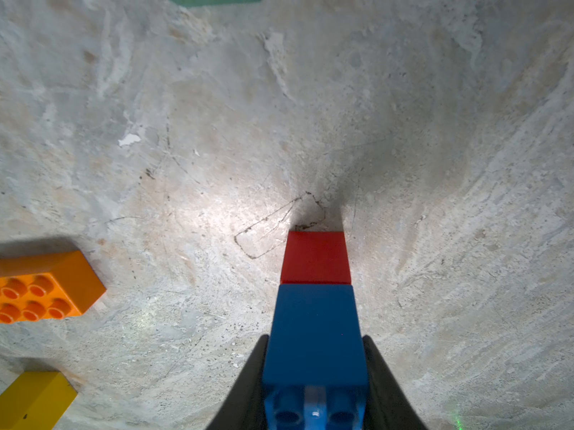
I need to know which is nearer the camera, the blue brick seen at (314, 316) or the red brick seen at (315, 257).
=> The blue brick.
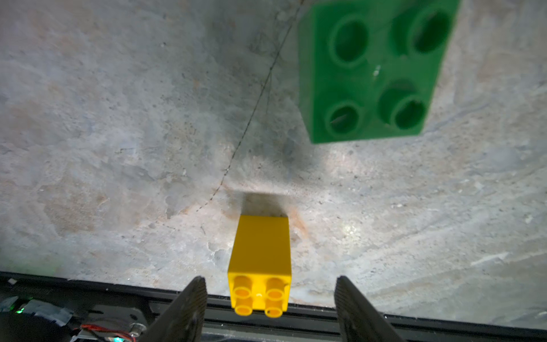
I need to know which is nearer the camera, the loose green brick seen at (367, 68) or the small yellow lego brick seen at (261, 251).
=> The loose green brick.
